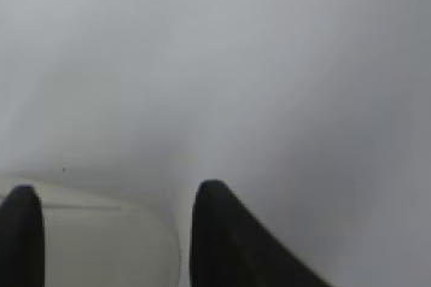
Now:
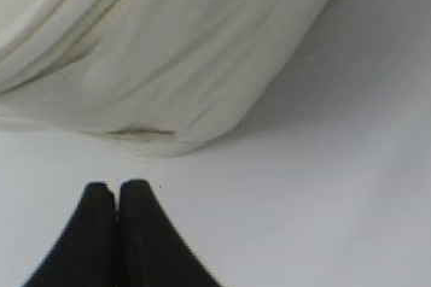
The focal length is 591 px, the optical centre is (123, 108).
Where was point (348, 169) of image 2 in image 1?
out of view
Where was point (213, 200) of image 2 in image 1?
out of view
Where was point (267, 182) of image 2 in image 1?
out of view
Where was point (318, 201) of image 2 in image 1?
out of view
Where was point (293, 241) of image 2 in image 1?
out of view
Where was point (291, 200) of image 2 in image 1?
out of view
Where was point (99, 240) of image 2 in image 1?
on the gripper
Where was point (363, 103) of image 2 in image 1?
out of view
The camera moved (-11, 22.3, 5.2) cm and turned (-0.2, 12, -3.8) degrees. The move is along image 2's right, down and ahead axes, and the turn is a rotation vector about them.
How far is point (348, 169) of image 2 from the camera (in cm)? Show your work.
In image 1: out of view, so can't triangulate
Estimated depth ≈ 18.4 cm
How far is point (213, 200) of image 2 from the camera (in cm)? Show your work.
In image 1: out of view, so can't triangulate
Estimated depth ≈ 19.7 cm
